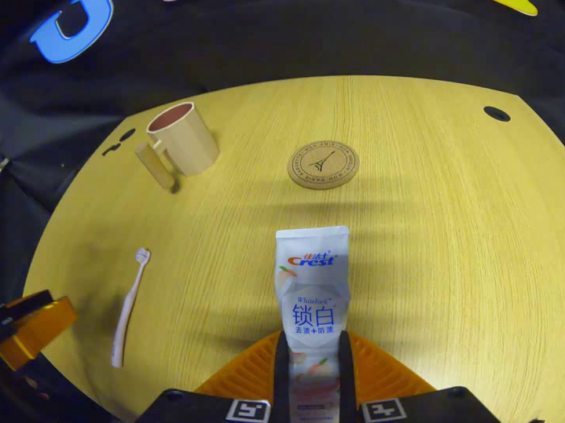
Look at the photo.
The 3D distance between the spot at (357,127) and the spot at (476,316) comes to 13 inches.
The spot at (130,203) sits 15 inches from the camera.
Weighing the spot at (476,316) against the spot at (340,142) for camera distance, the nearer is the spot at (476,316).
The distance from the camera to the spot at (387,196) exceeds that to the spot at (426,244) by 2 inches.
